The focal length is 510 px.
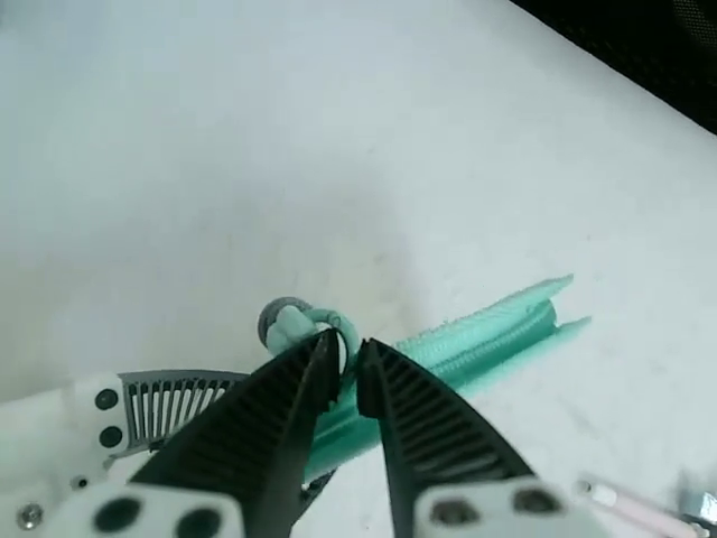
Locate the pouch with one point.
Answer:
(494, 337)

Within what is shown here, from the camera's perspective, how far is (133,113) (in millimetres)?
370

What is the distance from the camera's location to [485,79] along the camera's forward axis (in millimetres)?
390

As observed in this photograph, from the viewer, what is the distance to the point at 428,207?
361 mm

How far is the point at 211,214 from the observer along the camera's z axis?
35.3cm

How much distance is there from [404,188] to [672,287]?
194 mm

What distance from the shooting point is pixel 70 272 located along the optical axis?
33.4 centimetres

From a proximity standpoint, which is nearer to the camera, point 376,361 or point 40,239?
point 376,361

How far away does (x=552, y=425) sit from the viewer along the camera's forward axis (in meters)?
0.321

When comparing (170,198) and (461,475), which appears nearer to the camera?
(461,475)

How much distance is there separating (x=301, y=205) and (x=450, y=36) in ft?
0.595

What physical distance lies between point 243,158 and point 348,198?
81 millimetres

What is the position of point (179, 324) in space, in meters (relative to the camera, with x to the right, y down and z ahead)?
(-0.111, 0.041, 0.328)

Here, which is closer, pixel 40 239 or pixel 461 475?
pixel 461 475

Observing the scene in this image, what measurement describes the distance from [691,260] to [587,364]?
0.108 meters

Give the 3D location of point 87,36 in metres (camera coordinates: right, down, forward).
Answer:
(-0.200, -0.170, 0.386)

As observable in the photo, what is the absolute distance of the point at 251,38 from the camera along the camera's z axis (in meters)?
0.393

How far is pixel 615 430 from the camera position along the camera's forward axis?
32.1cm
